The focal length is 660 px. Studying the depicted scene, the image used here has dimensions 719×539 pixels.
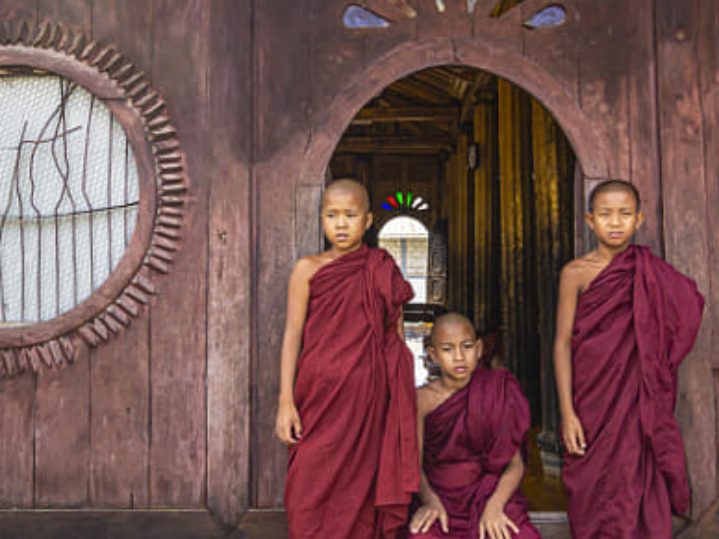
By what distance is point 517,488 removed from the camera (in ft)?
7.85

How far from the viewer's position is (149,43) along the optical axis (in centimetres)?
276

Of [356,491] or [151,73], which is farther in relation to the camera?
[151,73]

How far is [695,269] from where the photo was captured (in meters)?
2.63

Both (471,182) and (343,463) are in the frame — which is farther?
(471,182)

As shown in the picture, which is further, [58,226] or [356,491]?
[58,226]

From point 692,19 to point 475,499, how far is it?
213cm

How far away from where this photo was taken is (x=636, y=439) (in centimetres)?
229

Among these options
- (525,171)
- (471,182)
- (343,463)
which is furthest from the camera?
(471,182)

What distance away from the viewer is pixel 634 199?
2.45 meters

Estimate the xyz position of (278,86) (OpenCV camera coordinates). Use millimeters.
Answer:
(-327, -746, 2744)

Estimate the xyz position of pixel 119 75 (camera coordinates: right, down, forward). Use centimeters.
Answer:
(-96, -78, 273)

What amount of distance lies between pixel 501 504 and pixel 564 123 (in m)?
1.54

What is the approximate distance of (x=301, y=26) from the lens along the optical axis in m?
2.76

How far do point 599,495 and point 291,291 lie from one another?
1345 mm

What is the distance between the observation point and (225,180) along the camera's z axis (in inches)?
107

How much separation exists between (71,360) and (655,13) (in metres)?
2.78

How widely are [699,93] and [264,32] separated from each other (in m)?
1.81

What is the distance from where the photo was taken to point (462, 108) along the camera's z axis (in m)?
9.46

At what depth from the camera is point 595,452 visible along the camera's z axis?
7.65 feet

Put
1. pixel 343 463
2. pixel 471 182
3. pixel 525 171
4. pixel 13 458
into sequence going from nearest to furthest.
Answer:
pixel 343 463, pixel 13 458, pixel 525 171, pixel 471 182

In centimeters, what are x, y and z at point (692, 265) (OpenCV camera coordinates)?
(135, -1, 263)

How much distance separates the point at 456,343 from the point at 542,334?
2.89 m
